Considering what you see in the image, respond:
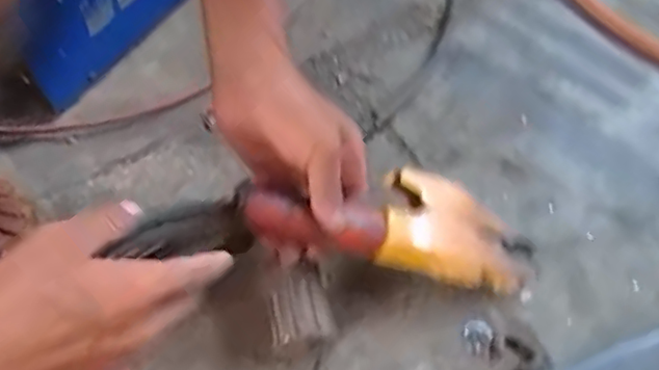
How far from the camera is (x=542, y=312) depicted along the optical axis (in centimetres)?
50.7

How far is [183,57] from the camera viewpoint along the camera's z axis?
2.091ft

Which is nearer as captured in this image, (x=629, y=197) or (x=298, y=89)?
(x=298, y=89)

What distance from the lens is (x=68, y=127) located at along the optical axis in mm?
575

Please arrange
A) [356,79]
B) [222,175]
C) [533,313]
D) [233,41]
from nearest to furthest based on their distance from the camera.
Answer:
[233,41] → [533,313] → [222,175] → [356,79]

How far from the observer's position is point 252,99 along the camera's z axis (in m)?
0.40

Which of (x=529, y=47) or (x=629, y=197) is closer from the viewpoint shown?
(x=629, y=197)

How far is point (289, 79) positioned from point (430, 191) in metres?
0.15

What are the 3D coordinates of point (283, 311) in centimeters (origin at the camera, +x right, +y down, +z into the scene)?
(-3.2, 8.8, 45.0)

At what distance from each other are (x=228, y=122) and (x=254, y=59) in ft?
0.18

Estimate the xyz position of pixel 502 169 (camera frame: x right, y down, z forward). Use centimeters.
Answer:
(15.7, -1.4, 58.7)

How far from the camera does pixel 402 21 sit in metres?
0.68

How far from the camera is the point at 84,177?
0.55 metres

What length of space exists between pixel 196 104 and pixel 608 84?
16.08 inches

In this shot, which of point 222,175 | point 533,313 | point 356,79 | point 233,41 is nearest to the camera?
point 233,41

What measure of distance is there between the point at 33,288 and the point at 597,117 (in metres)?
0.53

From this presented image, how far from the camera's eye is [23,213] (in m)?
0.51

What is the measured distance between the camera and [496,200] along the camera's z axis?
0.58 m

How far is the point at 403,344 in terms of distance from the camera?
0.48 meters

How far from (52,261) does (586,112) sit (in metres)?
0.51

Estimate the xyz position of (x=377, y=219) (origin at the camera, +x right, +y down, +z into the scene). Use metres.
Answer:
(0.035, 0.025, 0.464)

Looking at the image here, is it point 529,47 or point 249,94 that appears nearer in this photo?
point 249,94

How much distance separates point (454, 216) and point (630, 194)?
0.20 m
